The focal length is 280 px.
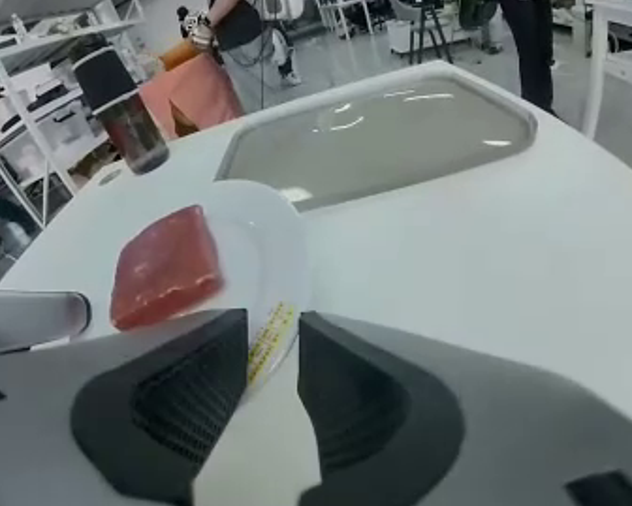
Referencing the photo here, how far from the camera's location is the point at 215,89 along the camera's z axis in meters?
1.45

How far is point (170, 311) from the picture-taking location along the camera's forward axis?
130mm

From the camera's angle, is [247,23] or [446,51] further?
[446,51]

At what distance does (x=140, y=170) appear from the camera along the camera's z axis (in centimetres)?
43.5

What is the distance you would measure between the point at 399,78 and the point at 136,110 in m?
0.47

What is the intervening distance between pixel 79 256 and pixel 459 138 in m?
0.49

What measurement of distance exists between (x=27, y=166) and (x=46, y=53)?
2.943 ft

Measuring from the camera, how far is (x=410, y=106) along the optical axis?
346mm

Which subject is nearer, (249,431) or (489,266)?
(249,431)

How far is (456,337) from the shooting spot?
0.16m

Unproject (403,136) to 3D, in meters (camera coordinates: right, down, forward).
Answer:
(0.103, -0.128, 0.302)

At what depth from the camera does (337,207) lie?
0.26 metres

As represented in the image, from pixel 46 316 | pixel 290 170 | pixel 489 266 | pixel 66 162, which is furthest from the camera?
pixel 66 162

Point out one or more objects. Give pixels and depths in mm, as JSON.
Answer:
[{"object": "meat", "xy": [168, 269], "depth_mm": 132}]

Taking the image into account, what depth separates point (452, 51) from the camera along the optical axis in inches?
99.23

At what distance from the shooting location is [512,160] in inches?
9.11

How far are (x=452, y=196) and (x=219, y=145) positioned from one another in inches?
14.57

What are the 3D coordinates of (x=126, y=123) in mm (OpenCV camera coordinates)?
(-315, -202, 373)
